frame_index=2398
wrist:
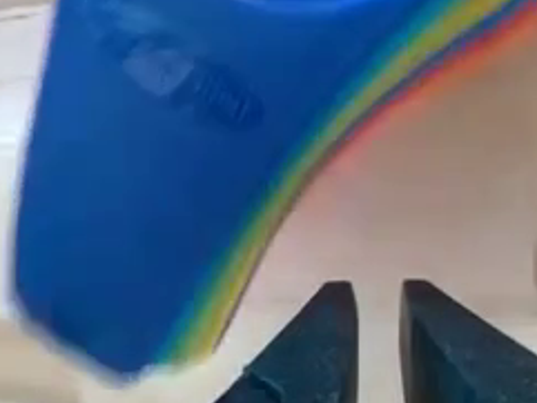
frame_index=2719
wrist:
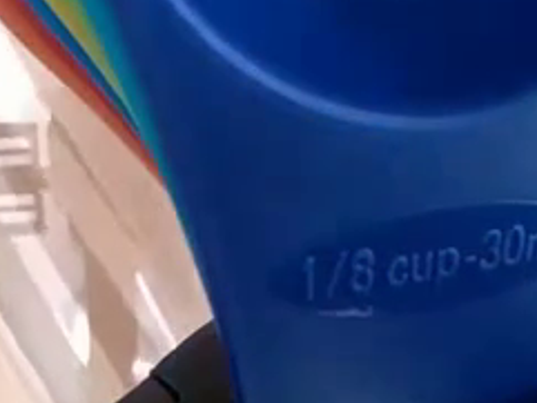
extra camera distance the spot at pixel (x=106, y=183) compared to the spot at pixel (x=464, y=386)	137 mm
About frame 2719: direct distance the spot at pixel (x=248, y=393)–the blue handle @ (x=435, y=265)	22 mm
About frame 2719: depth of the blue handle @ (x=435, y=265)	64 mm
